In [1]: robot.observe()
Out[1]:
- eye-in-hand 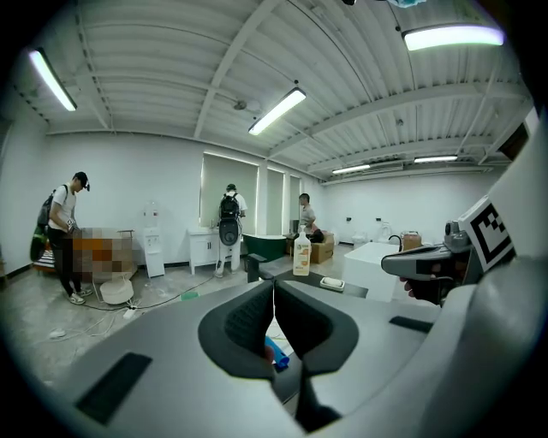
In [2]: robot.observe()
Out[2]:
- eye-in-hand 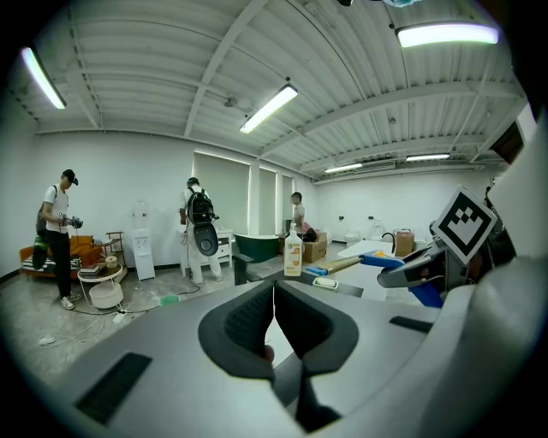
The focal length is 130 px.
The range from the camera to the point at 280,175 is 4.5 m.
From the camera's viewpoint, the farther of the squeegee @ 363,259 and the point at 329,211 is the point at 329,211.
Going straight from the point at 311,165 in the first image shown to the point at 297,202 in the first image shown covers 1.5 m.
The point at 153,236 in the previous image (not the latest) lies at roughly 1.8 m from the camera.
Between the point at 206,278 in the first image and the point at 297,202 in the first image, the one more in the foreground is the point at 206,278 in the first image.
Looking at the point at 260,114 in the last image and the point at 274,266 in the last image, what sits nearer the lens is the point at 260,114 in the last image.
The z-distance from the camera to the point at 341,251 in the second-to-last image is 3.8 m.
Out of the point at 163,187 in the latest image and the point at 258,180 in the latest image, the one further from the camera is the point at 258,180 in the latest image.
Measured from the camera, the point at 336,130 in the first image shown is 2.4 m away.
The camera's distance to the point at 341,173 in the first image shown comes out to 5.0 m.
